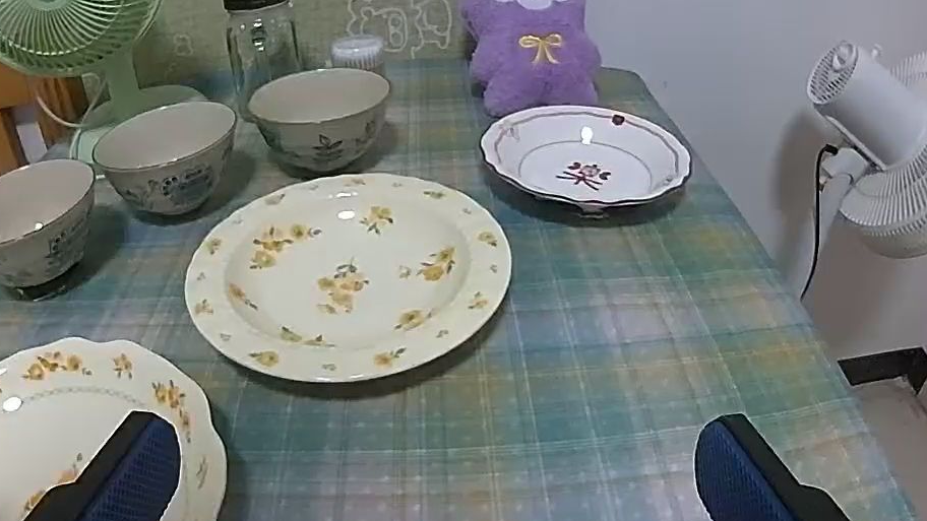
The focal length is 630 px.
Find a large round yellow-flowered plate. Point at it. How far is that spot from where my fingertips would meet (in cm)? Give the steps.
Where the fingertips would meet: at (440, 412), depth ≈ 12.9 cm
Large round yellow-flowered plate: at (335, 279), depth ≈ 41.8 cm
Ahead = object depth - fingertip depth = 41.8 - 12.9 = 28.9 cm
Right of the fingertips ≈ -6.8 cm
Down from the fingertips ≈ -0.9 cm
Distance = sqrt(ahead^2 + right^2 + down^2) = sqrt(28.9^2 + (-6.8)^2 + (-0.9)^2) = 29.7 cm
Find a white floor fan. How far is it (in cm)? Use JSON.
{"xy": [917, 170], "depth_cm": 58.0}
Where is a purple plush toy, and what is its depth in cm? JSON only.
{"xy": [521, 4], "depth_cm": 60.9}
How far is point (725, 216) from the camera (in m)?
0.48
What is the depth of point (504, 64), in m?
0.61
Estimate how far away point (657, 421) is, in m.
0.32
